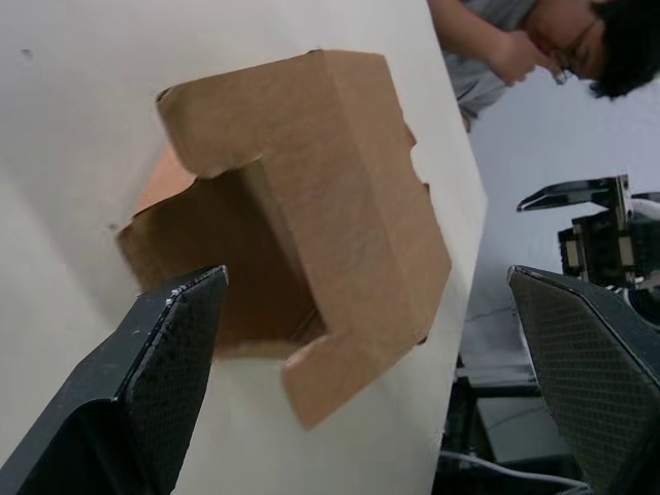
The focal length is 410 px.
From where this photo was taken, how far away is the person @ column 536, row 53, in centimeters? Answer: 87.1 centimeters
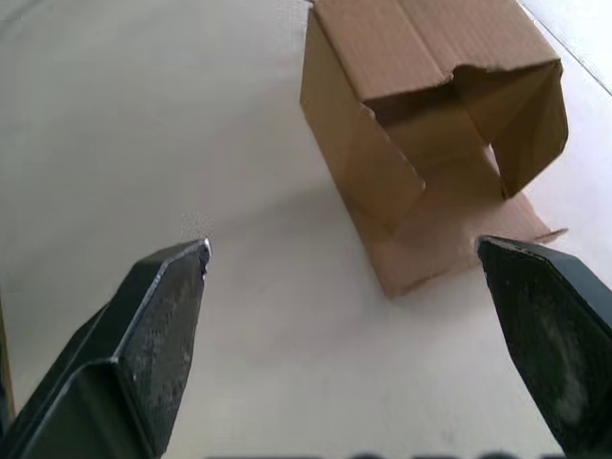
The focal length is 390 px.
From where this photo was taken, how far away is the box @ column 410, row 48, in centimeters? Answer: 17.0 centimeters
